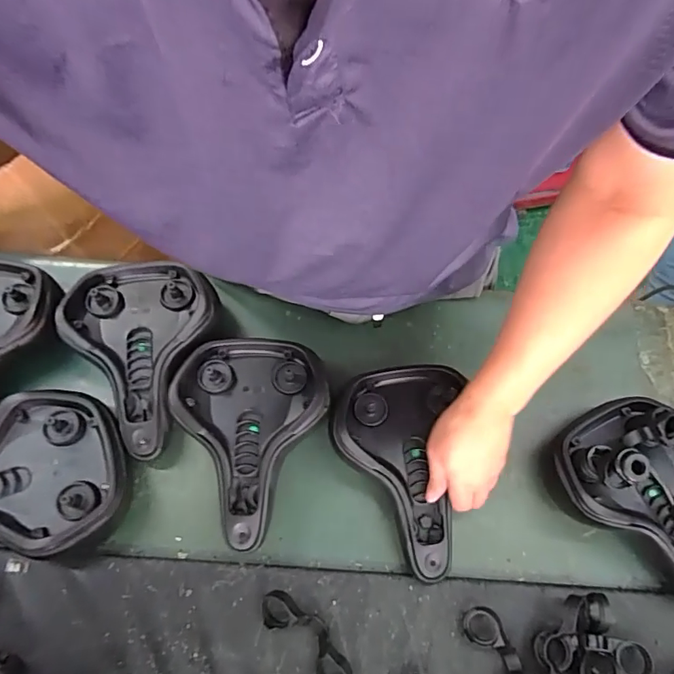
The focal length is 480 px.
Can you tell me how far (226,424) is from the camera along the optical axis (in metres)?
0.565

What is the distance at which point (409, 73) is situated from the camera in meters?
0.235

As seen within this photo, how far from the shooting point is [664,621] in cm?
49.9

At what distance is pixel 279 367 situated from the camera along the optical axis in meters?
0.601

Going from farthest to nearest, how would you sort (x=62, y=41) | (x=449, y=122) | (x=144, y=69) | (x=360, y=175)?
(x=360, y=175)
(x=449, y=122)
(x=144, y=69)
(x=62, y=41)

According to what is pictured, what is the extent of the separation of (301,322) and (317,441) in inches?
6.76

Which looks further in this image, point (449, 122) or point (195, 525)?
point (195, 525)

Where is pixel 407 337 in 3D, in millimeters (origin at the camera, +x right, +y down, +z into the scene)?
(103, 8, 683)

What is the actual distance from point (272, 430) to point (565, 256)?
0.360m

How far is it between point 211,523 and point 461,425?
329 mm

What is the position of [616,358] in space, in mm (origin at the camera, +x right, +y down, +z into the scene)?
(403, 35, 660)

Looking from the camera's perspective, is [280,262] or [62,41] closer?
[62,41]

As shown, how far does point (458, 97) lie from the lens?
243mm

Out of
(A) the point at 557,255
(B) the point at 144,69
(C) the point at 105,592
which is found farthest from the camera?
(C) the point at 105,592

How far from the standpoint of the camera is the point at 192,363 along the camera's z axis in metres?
0.593

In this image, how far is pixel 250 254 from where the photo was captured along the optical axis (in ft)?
1.286

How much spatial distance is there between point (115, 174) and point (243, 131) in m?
0.077

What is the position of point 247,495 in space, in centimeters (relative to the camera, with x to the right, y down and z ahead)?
(-10.2, 18.7, 53.5)

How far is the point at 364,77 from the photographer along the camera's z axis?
0.781 feet

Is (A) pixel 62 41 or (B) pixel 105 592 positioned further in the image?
(B) pixel 105 592

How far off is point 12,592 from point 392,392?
48.0 centimetres

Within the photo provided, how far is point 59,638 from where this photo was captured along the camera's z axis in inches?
19.28

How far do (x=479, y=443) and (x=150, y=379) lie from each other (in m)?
0.398
